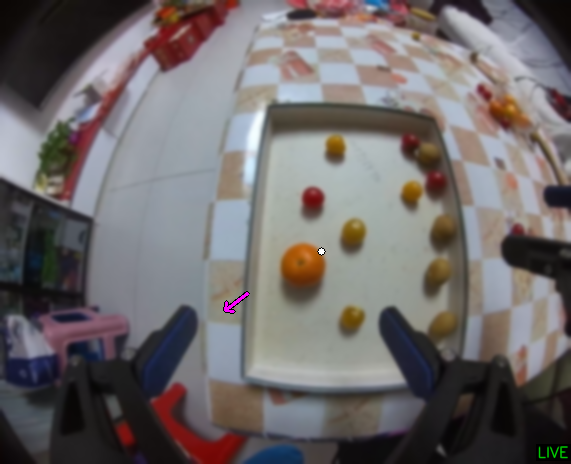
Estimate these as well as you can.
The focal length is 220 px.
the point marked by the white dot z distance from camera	21.1cm
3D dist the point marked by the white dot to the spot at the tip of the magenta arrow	11.4cm
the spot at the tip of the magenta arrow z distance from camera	21.1cm
